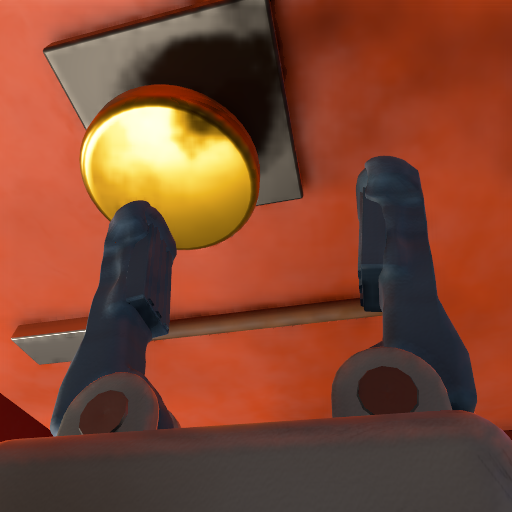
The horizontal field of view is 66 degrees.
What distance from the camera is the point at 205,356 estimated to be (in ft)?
1.262

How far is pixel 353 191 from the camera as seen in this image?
249 mm

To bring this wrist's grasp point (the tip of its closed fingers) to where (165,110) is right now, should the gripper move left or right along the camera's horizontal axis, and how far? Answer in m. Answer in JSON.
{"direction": "left", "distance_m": 0.036}

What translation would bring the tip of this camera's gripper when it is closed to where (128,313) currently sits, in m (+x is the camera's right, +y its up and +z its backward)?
(-0.032, -0.028, 0.028)

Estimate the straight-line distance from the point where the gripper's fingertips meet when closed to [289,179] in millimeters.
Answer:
114

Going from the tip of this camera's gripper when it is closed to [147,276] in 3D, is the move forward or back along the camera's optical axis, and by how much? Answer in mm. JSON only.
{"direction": "back", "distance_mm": 22}

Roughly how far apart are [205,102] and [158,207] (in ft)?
0.175

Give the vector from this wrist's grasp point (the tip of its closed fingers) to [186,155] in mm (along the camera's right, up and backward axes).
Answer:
(-30, 28, -42)

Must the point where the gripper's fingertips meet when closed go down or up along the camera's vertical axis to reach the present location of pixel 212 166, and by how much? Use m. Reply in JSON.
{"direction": "up", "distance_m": 0.024}

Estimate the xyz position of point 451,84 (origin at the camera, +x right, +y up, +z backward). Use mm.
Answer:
(100, 88, -203)

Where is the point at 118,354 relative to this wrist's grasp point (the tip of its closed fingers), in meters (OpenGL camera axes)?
(-0.031, -0.035, 0.037)

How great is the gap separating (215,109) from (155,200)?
5.0 centimetres

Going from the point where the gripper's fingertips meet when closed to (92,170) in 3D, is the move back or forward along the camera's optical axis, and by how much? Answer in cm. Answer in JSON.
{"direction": "forward", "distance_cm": 4.9}

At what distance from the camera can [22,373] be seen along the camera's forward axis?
42.0cm

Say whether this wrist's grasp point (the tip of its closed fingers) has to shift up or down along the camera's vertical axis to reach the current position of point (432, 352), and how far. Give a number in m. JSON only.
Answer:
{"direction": "down", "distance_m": 0.031}

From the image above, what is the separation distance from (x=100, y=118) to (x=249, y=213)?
2.90 inches

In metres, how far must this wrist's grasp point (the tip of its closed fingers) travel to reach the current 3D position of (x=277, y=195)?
0.119

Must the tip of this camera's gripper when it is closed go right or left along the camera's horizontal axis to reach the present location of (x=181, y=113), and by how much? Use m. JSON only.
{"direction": "left", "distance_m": 0.030}

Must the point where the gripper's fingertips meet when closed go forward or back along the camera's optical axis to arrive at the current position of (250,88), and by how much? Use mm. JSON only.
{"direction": "forward", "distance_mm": 74}

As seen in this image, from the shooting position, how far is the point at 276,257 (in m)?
0.291
